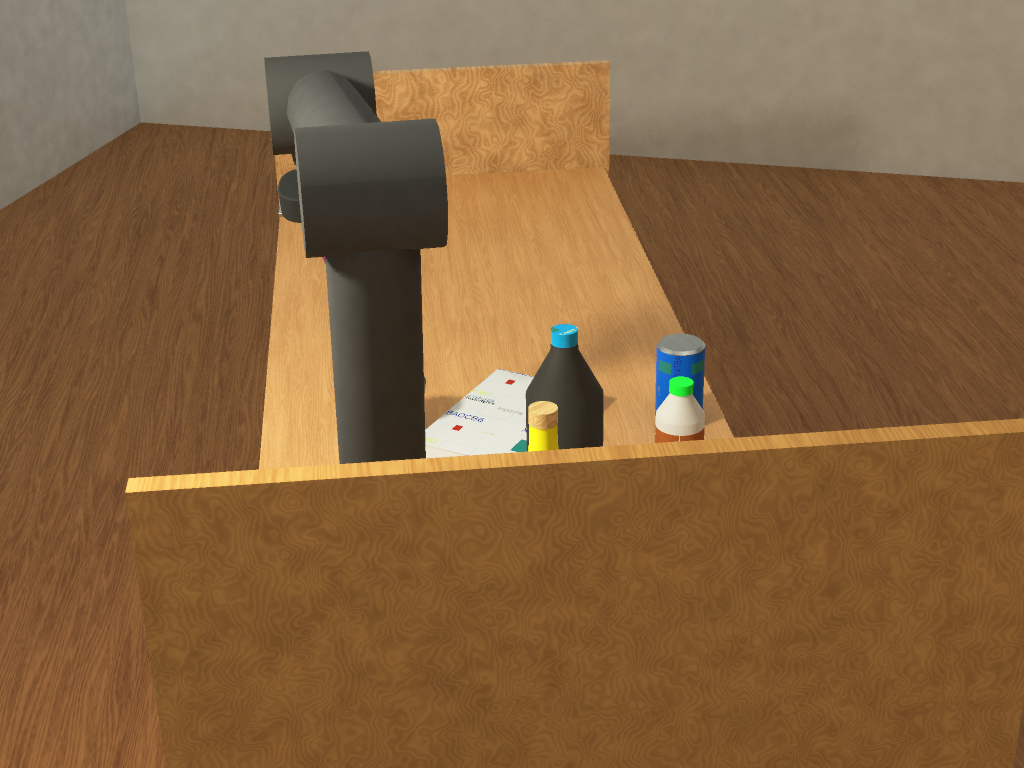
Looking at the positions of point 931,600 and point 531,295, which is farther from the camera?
point 531,295

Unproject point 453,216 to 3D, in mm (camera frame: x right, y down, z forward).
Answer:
(-110, -314, 2956)

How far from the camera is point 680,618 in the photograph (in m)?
1.18

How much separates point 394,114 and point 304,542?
2.09m

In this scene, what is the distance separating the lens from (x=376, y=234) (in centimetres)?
127.1

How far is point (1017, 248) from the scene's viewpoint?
4.52 m

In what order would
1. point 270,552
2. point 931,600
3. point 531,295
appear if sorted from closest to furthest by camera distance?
point 270,552 < point 931,600 < point 531,295

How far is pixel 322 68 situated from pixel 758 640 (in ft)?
2.79

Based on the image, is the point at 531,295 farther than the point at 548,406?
Yes

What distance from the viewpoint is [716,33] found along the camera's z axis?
199.75 inches

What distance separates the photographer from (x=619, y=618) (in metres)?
1.17

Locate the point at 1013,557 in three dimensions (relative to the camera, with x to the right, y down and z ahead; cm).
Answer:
(37.6, 13.0, 118.2)

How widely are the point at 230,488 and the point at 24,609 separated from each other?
206.7 centimetres

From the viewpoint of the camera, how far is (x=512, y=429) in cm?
214.3

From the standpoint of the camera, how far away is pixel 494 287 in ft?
8.69

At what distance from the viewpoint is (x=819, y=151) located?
5.15 meters

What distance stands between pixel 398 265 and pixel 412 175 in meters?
0.09

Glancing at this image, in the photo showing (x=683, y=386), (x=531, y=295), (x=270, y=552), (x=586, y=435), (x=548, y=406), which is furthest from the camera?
(x=531, y=295)

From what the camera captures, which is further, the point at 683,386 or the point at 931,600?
the point at 683,386

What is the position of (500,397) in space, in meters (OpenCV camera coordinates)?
(-0.016, 0.019, 2.229)

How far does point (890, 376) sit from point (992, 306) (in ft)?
1.76

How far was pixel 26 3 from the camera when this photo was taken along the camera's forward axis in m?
5.00

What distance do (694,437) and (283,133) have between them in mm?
646
